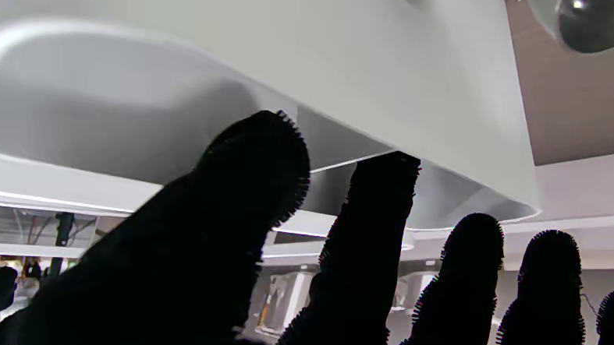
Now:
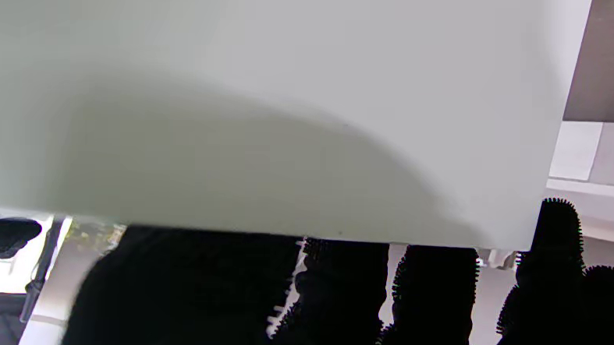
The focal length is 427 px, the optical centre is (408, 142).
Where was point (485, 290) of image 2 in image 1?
hidden
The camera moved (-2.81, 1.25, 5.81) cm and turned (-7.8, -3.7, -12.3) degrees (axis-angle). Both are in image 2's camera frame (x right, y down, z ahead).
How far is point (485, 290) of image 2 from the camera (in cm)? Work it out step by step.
Match in image 1: hidden, so can't triangulate
Estimated depth ≈ 36.5 cm
